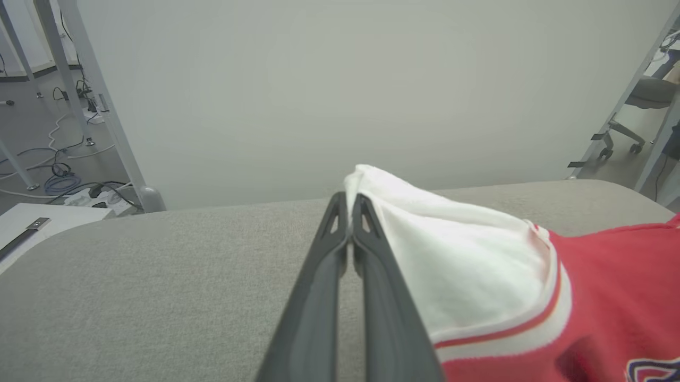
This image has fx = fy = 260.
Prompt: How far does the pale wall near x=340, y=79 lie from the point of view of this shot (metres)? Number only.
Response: 0.506

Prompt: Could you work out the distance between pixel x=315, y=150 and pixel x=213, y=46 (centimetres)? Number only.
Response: 27.4

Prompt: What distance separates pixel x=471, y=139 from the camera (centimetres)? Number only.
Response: 63.9

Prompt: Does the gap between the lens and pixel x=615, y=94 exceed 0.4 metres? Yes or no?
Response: yes

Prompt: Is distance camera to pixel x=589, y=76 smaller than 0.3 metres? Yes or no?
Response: no

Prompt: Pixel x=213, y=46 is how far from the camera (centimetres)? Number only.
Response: 44.0

